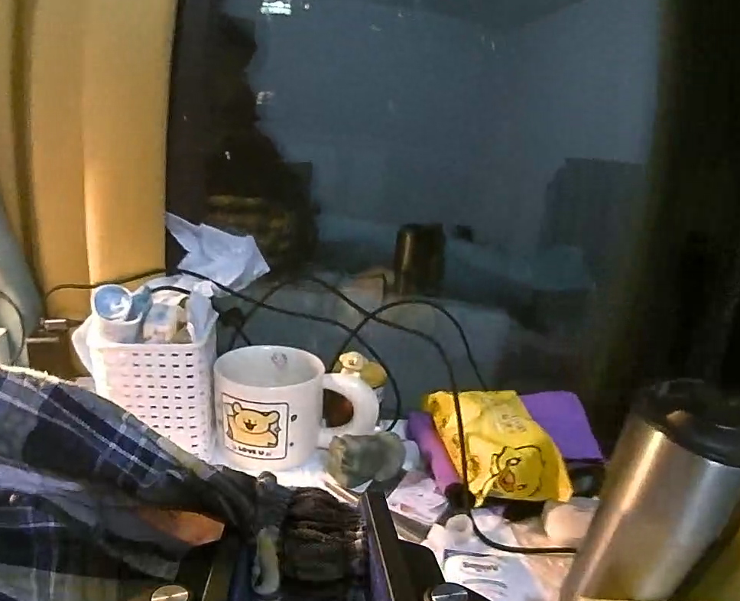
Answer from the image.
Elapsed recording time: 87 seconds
I want to know how far the point at (478, 312) is from the camera. (Unit: centimeters) I'd estimate 55.2 centimetres.
camera distance: the point at (381, 6) less than the bear mug @ (271, 407)? No.
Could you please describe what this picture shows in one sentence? A cluttered surface beside a dark, reflective window holds a white mug with a cartoon bear, a white woven-style basket, a yellow packet, a metallic tumbler and black cables.
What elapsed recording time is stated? 87 seconds
Depth of the point at (62, 458) from the viewer? (Unit: centimeters) About 9.1 centimetres from the camera.
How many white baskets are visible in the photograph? There is one white basket visible.
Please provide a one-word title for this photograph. Clutter
